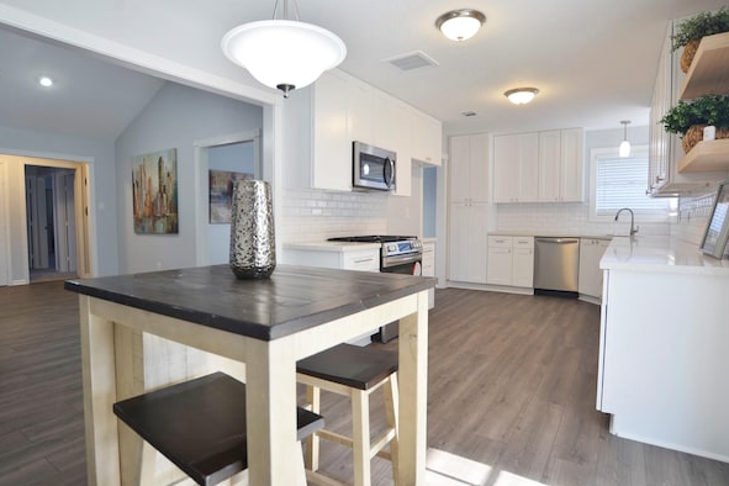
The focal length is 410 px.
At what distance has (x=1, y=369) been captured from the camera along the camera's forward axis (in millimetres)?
2933

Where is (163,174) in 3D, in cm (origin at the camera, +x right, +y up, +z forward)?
(-279, 95, 568)

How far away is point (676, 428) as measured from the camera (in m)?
2.00

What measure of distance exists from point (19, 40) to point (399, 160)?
448 cm

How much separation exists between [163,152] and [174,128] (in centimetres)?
38

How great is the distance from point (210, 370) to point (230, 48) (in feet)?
3.97

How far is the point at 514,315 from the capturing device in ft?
15.4

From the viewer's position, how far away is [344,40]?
9.83ft

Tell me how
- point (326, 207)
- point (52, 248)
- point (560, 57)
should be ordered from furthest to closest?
point (52, 248) → point (326, 207) → point (560, 57)

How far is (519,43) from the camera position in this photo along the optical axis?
3075 mm

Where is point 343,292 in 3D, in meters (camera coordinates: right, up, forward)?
(-0.06, -0.14, 1.16)

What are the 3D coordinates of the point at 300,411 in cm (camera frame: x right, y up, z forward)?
(-18, -47, 113)

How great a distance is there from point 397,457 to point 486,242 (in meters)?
5.05

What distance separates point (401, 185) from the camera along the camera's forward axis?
4.62 metres

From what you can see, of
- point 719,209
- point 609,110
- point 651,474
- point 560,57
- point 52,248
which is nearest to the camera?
point 651,474

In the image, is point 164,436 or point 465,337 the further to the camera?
point 465,337

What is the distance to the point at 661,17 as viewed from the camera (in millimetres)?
2663

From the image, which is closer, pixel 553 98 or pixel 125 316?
pixel 125 316

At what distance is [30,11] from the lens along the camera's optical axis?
2.03 metres

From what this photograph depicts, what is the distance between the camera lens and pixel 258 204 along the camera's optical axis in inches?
52.7

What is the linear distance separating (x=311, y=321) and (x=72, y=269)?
30.4 ft

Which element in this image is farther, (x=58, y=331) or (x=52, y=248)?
(x=52, y=248)

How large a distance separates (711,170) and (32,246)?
1082 cm
